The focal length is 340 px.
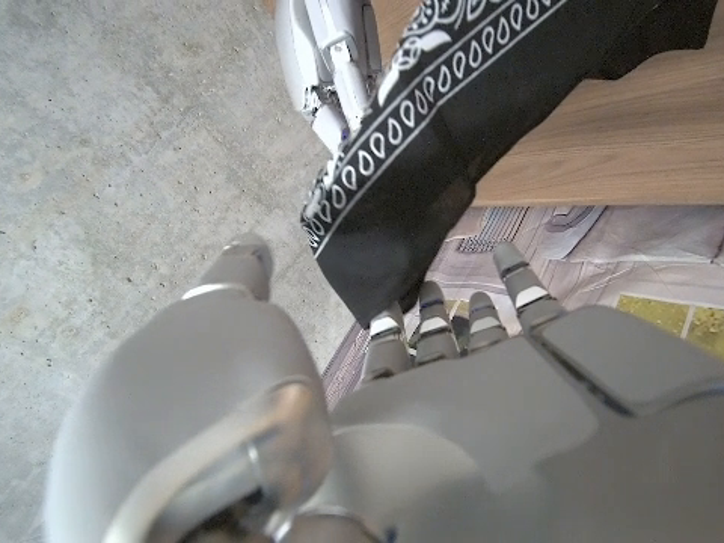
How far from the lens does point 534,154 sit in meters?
0.564

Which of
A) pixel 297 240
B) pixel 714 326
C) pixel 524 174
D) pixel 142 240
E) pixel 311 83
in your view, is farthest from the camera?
pixel 297 240

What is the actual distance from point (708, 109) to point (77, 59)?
0.942 m

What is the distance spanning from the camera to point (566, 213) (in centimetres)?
61.2

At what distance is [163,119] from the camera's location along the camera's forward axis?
69.7 cm

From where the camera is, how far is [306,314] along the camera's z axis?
899 millimetres

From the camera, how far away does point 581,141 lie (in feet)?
1.605

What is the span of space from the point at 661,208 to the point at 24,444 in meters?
1.146

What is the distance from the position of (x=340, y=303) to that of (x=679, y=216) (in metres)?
0.730

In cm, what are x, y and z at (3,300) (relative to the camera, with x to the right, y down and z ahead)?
(-61.1, 4.7, 61.6)

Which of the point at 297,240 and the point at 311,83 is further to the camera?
the point at 297,240

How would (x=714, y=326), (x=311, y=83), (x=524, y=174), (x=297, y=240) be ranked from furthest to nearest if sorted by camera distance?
1. (x=297, y=240)
2. (x=524, y=174)
3. (x=714, y=326)
4. (x=311, y=83)

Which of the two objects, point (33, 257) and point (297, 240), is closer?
point (33, 257)

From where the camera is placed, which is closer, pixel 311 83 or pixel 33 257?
pixel 311 83

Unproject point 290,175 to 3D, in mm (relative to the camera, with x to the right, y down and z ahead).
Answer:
(-171, -213, 833)

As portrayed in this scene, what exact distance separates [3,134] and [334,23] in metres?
0.691

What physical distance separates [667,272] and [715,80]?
206mm

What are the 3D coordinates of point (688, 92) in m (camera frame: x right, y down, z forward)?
(0.373, -0.187, 0.363)

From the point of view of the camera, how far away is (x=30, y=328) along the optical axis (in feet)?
2.089

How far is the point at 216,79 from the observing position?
73.4cm

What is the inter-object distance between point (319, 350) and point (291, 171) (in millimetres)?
438

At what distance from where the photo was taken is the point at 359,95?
0.215 meters

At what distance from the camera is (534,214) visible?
0.665 metres
